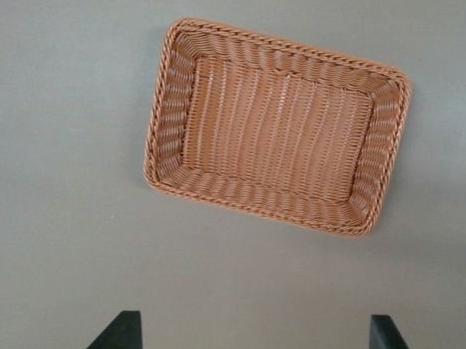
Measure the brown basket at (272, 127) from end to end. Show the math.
Physical size ~ 34.5 cm
Opposite edges: (154, 99), (395, 156)
Apparent size = sqrt((395 - 154)**2 + (156 - 99)**2) = 248 px
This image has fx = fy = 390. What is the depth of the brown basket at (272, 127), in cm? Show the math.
Distance = focal length * physical size / apparent size = 390 * 34.5 / 248 = 54.3 cm
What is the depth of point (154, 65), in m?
0.59
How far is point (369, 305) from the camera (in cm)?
64.9
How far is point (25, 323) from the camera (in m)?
0.66
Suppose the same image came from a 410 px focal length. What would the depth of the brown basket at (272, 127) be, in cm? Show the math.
Distance = focal length * physical size / apparent size = 410 * 34.5 / 248 = 57.0 cm
